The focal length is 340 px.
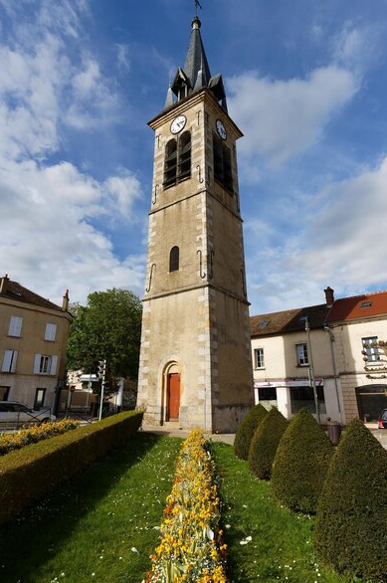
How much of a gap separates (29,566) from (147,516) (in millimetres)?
1983

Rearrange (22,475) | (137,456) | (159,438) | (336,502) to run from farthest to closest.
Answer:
(159,438) → (137,456) → (22,475) → (336,502)

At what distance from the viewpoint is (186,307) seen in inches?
645

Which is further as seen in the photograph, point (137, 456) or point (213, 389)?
point (213, 389)

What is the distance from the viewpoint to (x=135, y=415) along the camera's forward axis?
1341cm

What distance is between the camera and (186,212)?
60.1 ft

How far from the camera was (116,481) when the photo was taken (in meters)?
7.66

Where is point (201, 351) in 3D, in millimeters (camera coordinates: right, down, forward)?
(356, 2681, 15158)

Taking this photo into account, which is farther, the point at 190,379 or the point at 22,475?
the point at 190,379

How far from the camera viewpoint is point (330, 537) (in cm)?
402

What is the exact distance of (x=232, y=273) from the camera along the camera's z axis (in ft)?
61.5

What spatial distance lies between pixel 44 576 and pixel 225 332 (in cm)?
1305

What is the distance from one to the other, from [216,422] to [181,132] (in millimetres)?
16771

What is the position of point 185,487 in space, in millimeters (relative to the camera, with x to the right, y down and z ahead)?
(-127, 3126, 5433)

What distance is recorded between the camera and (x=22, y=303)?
1027 inches

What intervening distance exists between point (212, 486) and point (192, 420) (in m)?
8.90

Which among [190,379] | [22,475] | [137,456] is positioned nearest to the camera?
[22,475]

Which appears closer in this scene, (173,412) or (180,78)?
(173,412)

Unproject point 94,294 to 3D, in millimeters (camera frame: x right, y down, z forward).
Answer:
(-9598, 324, 32722)

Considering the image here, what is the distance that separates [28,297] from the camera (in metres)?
27.6

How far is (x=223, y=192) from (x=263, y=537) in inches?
704

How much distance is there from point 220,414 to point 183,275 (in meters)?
6.83

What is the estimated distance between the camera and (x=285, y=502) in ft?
19.3
